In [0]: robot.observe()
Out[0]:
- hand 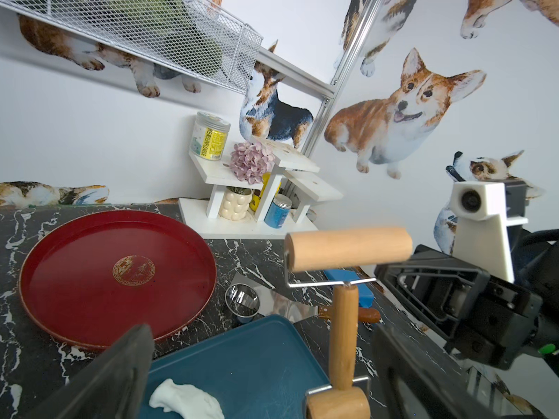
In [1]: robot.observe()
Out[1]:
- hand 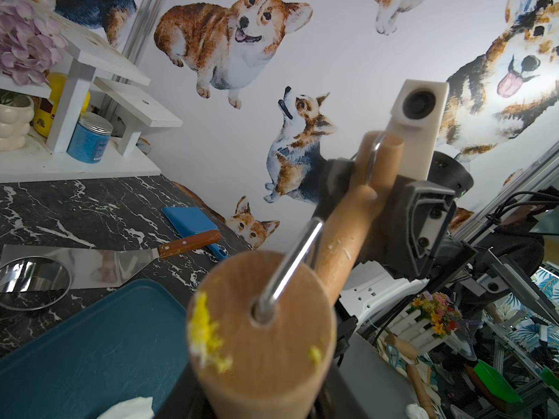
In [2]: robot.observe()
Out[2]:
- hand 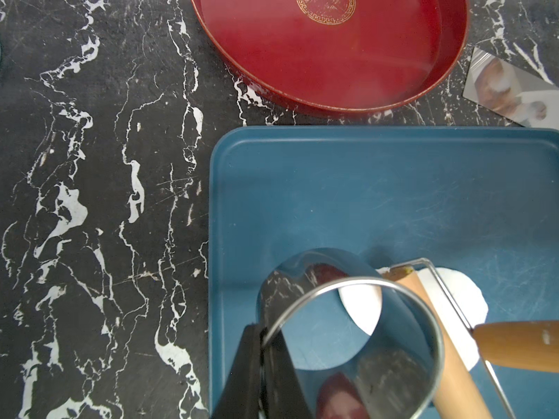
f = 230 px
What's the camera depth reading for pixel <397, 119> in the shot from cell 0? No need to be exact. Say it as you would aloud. Seven hundred twenty-four millimetres
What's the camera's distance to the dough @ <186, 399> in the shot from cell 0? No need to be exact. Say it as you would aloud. Two hundred ninety-three millimetres
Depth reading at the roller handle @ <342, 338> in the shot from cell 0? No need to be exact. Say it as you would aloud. Two hundred seven millimetres
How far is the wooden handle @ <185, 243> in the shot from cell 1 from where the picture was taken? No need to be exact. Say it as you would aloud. Four hundred ninety-eight millimetres
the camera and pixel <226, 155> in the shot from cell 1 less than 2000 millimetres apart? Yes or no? Yes
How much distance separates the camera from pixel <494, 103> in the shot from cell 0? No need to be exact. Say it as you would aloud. Five hundred eighty millimetres
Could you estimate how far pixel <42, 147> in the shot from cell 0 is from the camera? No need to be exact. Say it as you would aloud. Four hundred fifteen millimetres
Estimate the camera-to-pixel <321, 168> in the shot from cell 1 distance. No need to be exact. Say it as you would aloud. Six hundred seventy-nine millimetres
